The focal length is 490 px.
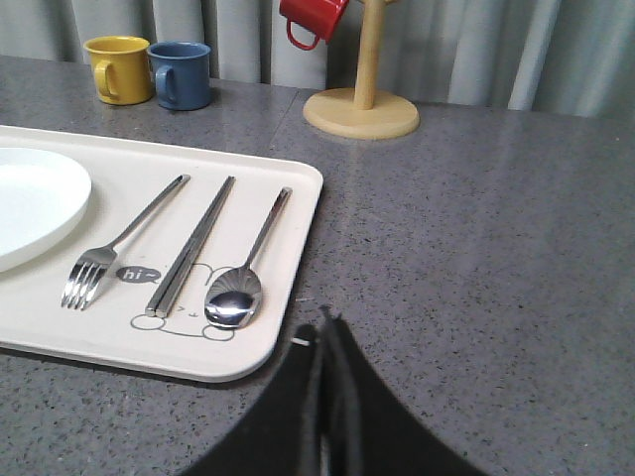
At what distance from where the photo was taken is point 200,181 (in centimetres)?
46.9

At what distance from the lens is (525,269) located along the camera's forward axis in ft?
1.271

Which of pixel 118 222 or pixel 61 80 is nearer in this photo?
pixel 118 222

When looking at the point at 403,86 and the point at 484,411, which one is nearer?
the point at 484,411

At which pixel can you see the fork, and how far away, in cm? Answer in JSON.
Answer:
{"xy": [96, 259], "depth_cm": 34.4}

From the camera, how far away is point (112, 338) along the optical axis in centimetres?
30.6

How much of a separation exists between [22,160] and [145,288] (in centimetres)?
21.5

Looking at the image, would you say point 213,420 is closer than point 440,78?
Yes

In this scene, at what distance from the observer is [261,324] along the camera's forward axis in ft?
1.054

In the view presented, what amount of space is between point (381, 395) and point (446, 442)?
20.8 centimetres

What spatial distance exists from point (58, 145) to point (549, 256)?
48.4 cm

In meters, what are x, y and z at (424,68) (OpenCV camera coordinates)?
(0.155, -0.222, 0.693)

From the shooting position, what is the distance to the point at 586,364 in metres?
0.311

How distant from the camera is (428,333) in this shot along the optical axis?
12.77 inches

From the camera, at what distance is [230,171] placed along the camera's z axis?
488 mm

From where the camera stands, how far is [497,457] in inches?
10.06

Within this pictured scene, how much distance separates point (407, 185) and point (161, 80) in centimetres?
32.1

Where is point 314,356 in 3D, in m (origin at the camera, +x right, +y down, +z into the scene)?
(0.000, 0.025, 0.095)
